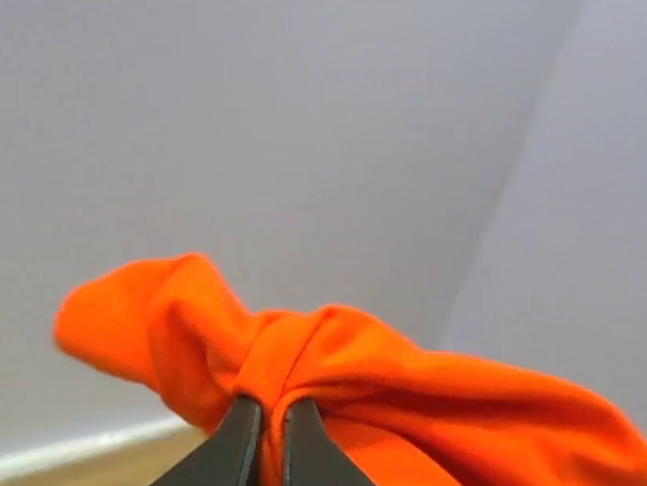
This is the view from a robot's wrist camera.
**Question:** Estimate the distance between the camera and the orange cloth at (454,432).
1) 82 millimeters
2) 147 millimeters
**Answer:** 2) 147 millimeters

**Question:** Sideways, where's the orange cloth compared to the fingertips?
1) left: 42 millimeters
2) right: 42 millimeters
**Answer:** 2) right: 42 millimeters

